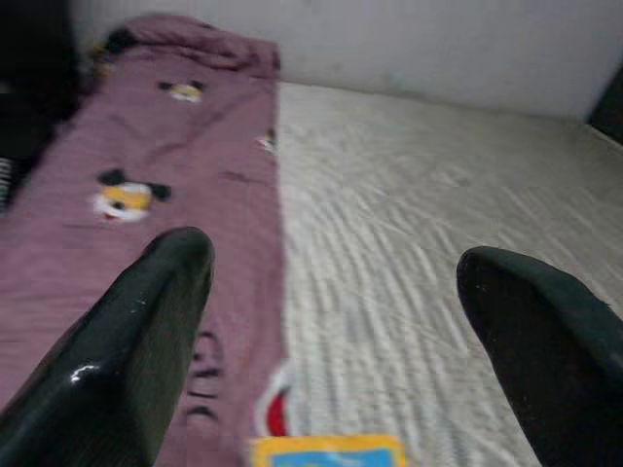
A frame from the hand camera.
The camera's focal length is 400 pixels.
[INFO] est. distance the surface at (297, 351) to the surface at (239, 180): 0.377 m
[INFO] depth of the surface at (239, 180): 0.758 m
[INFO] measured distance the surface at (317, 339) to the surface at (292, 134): 0.612 m
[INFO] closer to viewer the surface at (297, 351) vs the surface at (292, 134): the surface at (297, 351)
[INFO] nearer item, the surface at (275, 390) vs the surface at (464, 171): the surface at (275, 390)
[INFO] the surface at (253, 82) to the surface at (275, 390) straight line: 0.922 m
